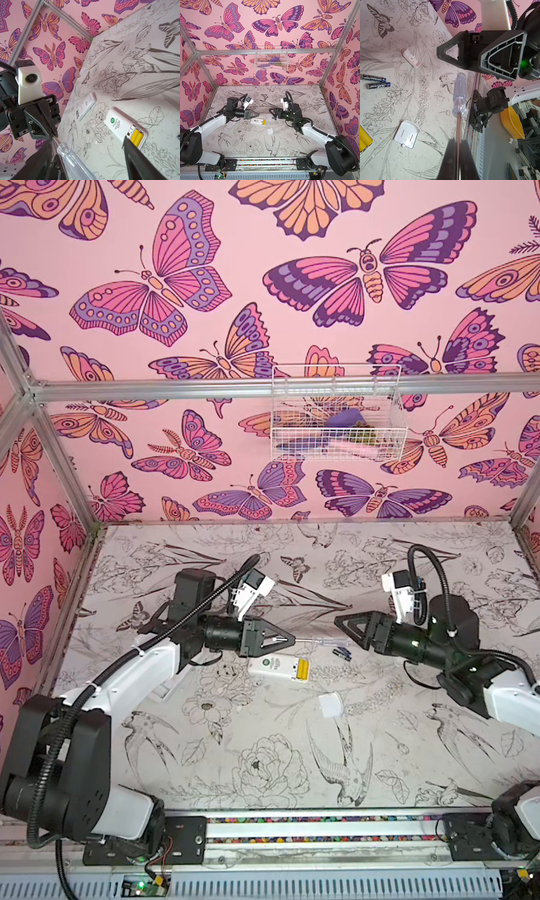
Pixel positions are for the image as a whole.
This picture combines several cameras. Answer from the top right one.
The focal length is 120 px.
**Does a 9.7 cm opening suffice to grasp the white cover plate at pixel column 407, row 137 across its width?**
Yes

